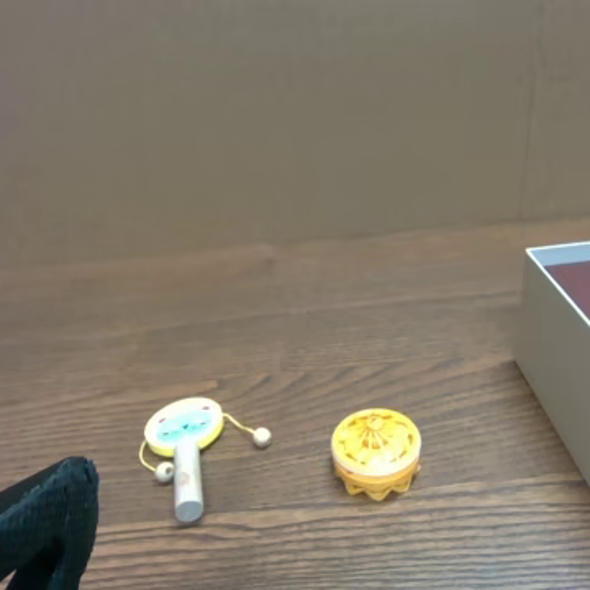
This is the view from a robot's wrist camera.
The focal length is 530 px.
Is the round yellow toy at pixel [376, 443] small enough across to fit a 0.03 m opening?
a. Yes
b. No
b

